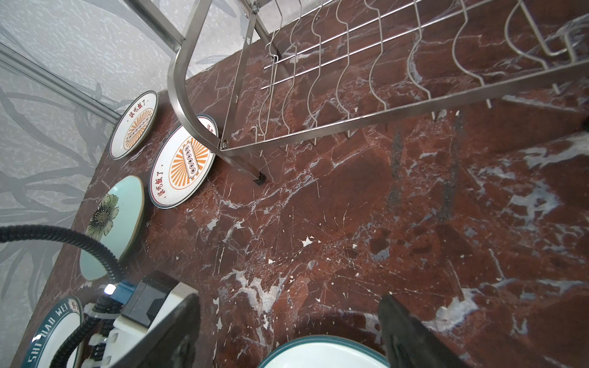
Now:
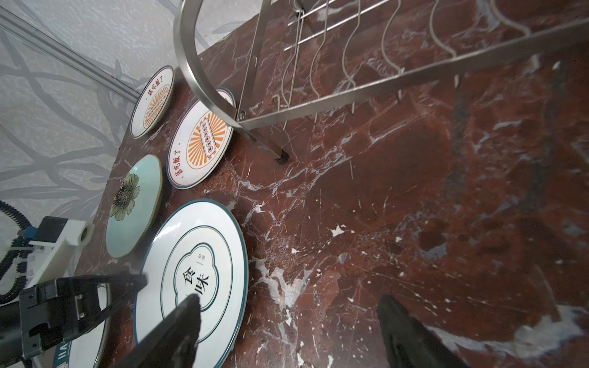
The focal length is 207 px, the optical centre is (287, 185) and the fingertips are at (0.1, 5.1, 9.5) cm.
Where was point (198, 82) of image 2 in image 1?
[185, 114]
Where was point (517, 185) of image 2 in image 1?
[435, 200]
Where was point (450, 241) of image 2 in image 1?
[392, 245]
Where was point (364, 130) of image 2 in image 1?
[328, 156]
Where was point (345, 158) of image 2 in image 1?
[313, 179]
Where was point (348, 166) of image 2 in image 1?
[315, 186]
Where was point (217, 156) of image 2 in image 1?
[200, 177]
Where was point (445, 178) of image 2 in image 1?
[387, 196]
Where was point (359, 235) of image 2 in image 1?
[324, 244]
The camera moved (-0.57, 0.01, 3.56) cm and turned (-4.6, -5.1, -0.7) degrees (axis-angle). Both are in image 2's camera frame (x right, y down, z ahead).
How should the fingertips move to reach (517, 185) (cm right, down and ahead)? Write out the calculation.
Same point in image 1: (435, 200)
Lens distortion: small
Corrected for the turn = (435, 200) rotated by (4.6, 5.1, 0.7) degrees = (464, 186)
Disparity in x = 464 - 517 = -53 px
Pixels from centre = 464 - 287 = 177 px
Depth = (focal length * move right - pixels from centre * move ahead) / disparity = (207 * (-0.57) - 177 * 3.56) / (-53) = (-117.99 - 630.12) / (-53) = -748.11 / (-53) = 14.1 cm
Right of the camera = (x - centre x) * depth / focal length = (517 - 287) * 14.1 / 207 = 15.7 cm
Down from the camera = (y - centre y) * depth / focal length = (185 - 185) * 14.1 / 207 = 0.0 cm
Offset = (right, down, depth) - fingertips = (15.7, 0.0, 14.1) - (0.1, 5.1, 9.5) = (15.6, -5.1, 4.6) cm
Would the fingertips close on that exact spot? no
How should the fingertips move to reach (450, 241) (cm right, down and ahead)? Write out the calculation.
Same point in image 1: (392, 245)
Lens distortion: small
Corrected for the turn = (392, 245) rotated by (4.6, 5.1, 0.7) degrees = (413, 231)
Disparity in x = 413 - 450 = -37 px
Pixels from centre = 413 - 287 = 126 px
Depth = (focal length * move right - pixels from centre * move ahead) / disparity = (207 * (-0.57) - 126 * 3.56) / (-37) = (-117.99 - 448.56) / (-37) = -566.55 / (-37) = 15.3 cm
Right of the camera: about 12.1 cm
Down from the camera: about 3.9 cm
Offset = (right, down, depth) - fingertips = (12.1, 3.9, 15.3) - (0.1, 5.1, 9.5) = (12.0, -1.2, 5.8) cm
Would the fingertips close on that exact spot? no
